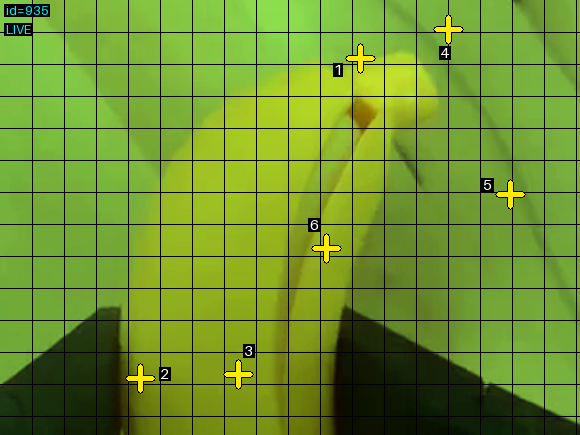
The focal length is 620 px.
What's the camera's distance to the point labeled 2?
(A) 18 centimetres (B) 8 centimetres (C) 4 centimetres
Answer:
B
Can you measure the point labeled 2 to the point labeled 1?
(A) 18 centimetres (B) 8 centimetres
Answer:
B
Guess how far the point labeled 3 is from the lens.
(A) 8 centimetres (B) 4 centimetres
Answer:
A
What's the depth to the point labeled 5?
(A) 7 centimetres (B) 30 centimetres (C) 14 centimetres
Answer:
C
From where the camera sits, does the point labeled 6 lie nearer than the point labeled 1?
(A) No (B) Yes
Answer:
B
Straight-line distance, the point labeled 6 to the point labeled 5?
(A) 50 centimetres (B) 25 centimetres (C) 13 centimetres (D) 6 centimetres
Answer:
D
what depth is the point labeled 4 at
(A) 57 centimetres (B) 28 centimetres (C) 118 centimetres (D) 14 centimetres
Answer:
D
